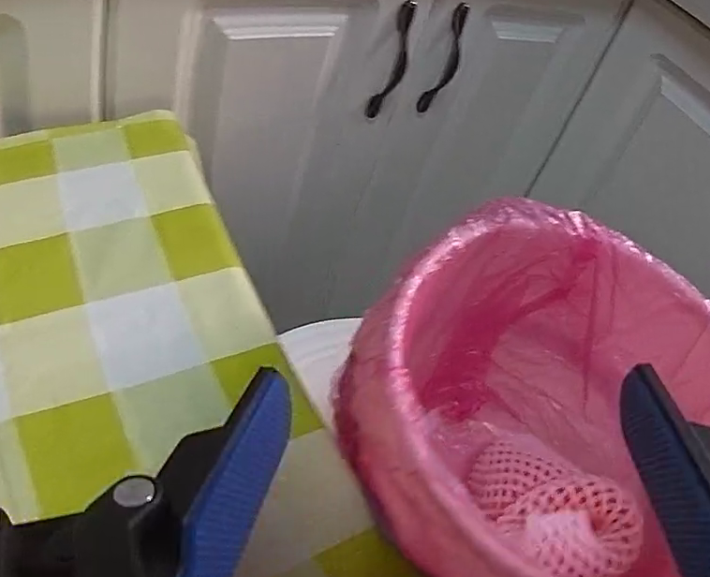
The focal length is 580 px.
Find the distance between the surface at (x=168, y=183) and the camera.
37.7 cm
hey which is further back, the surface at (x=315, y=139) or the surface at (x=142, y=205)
The surface at (x=315, y=139)
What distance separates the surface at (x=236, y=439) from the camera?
9.7 cm
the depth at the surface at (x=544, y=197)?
81.0 cm
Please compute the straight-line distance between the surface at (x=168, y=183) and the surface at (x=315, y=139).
21.0 cm
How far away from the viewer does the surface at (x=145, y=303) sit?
31.4 cm
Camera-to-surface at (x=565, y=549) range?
29.7 cm
